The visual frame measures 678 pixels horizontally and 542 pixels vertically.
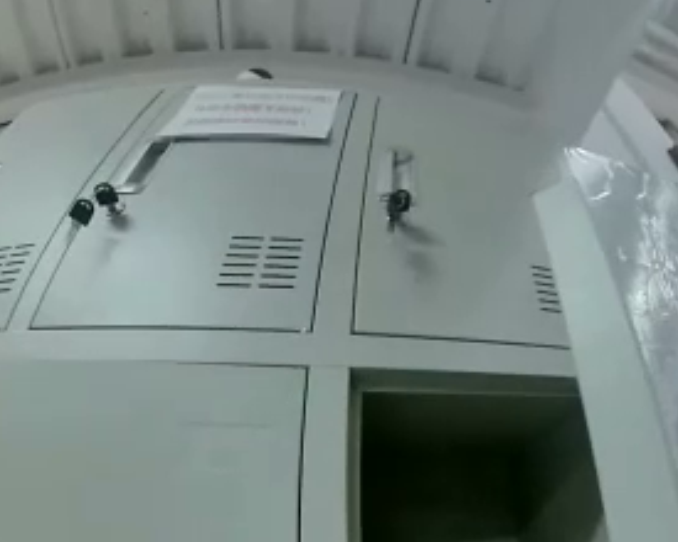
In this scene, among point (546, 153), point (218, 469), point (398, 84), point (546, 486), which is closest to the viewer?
point (218, 469)

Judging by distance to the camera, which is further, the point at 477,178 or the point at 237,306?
the point at 477,178

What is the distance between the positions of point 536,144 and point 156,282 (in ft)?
1.69

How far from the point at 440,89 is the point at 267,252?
4.369 feet

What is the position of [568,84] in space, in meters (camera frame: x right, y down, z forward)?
(0.760, -0.751, 1.228)

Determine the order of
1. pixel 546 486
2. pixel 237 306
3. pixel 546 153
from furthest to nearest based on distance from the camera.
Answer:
pixel 546 153
pixel 546 486
pixel 237 306

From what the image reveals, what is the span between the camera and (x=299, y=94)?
56.6 cm

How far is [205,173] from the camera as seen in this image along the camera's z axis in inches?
17.39

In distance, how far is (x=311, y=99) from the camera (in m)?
0.56

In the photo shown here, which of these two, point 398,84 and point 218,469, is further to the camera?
point 398,84

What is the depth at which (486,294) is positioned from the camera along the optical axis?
326mm

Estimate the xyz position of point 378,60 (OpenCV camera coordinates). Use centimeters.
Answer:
(10.7, -85.2, 154.3)

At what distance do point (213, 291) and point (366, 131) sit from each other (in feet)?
0.94

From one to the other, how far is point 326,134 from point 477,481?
575 mm

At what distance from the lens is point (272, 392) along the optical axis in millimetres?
268

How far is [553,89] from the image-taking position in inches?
49.67

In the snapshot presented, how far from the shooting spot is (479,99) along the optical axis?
1.41m

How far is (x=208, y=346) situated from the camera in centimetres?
29.6

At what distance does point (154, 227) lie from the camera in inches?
15.23

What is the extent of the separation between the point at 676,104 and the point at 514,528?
14.697 ft

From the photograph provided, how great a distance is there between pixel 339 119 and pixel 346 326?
32.4cm

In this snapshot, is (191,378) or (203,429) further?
(191,378)

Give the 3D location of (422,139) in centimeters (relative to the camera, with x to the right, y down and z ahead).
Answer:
(9.9, -17.5, 49.8)
